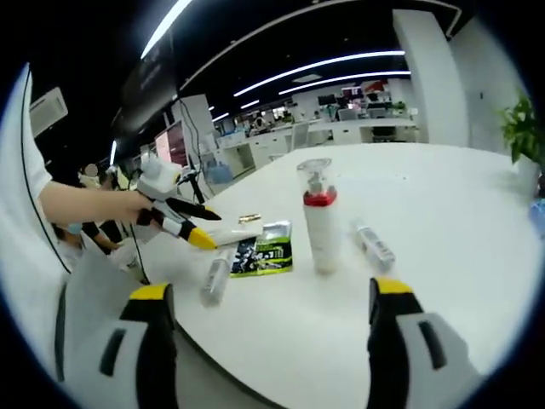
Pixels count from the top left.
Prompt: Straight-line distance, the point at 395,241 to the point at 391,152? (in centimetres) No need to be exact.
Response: 65

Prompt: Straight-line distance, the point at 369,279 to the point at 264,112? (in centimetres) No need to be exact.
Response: 599

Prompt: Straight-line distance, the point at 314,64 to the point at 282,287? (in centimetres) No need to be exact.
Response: 517

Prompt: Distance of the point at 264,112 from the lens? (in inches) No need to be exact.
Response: 210

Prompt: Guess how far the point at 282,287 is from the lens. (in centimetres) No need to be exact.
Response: 25

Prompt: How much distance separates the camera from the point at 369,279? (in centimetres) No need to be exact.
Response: 21

